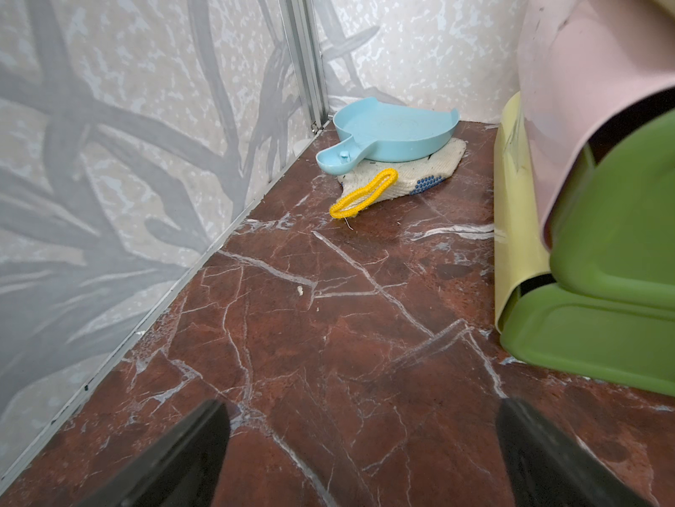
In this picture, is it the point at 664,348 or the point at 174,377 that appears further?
the point at 174,377

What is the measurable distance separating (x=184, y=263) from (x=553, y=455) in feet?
1.133

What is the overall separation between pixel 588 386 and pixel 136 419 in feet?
0.901

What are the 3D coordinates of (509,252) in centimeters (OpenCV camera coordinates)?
(9.6, -0.1, 15.0)

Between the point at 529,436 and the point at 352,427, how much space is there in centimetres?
11.0

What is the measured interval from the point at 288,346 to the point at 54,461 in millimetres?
144

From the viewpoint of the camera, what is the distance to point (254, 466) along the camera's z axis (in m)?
0.160

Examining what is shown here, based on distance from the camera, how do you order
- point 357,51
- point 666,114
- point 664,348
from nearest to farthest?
point 666,114
point 664,348
point 357,51

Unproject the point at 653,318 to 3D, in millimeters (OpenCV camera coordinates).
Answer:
(129, 25, 104)

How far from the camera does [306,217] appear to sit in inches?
11.19

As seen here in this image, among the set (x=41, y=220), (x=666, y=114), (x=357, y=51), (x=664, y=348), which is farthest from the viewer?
(x=357, y=51)

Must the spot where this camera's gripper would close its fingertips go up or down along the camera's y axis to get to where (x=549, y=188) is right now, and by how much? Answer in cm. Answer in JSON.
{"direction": "up", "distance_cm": 7.3}

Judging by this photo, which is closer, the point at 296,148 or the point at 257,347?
the point at 257,347

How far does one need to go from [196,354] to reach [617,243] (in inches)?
9.35

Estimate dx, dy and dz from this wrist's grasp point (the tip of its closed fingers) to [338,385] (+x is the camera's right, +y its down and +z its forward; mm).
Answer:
(-7, 27, 83)

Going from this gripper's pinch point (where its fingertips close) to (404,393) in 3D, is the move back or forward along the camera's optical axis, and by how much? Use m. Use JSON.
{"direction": "forward", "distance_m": 0.073}

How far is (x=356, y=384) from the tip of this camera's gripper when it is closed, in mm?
86

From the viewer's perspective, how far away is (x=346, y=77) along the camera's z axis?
0.427m

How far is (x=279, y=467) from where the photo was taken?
0.157m

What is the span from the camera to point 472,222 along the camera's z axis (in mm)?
246

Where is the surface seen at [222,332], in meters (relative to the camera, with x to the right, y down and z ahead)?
(-0.083, 0.054, 0.217)

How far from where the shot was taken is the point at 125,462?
17.4 centimetres

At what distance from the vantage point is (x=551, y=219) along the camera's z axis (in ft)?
0.341

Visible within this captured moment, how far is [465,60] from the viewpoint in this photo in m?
0.347

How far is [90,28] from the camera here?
223mm

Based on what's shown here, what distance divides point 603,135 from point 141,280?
348mm

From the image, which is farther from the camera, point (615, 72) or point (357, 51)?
point (357, 51)
